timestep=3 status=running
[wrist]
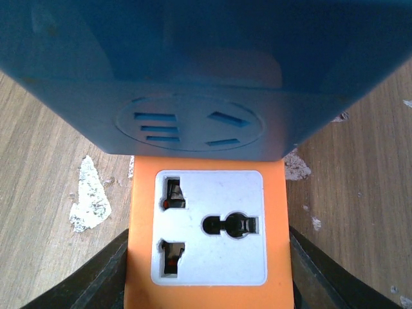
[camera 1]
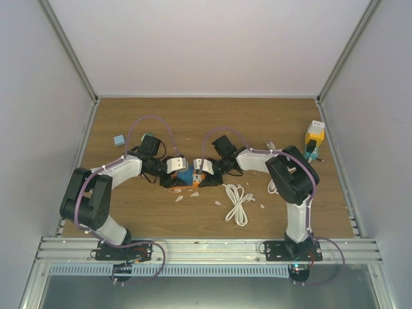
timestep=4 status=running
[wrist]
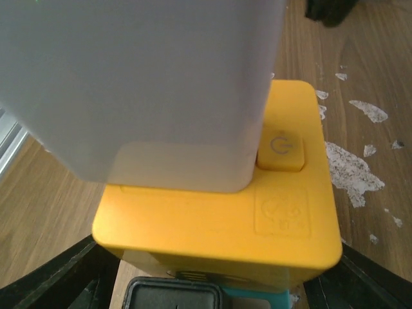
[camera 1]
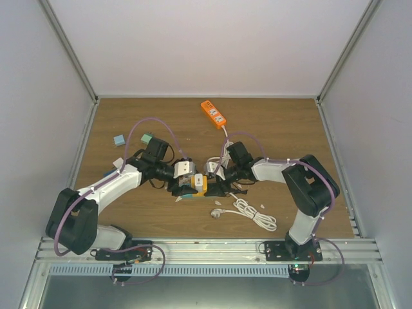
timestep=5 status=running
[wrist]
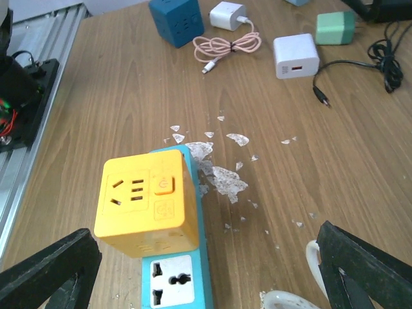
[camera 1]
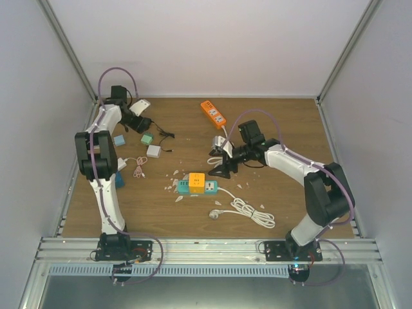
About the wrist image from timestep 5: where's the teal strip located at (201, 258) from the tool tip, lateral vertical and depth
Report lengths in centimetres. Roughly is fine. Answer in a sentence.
For the jaws to reach the teal strip located at (201, 258), they need to travel 0 centimetres to the left, 9 centimetres down and 7 centimetres forward.

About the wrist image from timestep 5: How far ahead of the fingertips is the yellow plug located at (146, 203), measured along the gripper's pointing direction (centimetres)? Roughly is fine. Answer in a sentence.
Projected onto the approach axis, the distance from the fingertips to the yellow plug located at (146, 203) comes to 6 centimetres.

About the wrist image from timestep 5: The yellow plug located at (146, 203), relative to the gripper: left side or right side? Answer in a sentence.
Aligning the TCP with the yellow plug located at (146, 203) requires a shift to the left.

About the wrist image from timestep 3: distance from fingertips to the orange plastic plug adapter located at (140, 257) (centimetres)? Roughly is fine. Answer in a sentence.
The straight-line distance between the gripper tips and the orange plastic plug adapter located at (140, 257) is 3 centimetres.

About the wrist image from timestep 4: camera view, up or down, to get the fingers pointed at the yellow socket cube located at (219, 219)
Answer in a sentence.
To point straight at the yellow socket cube located at (219, 219), the robot's hand shifts in its camera picture up.

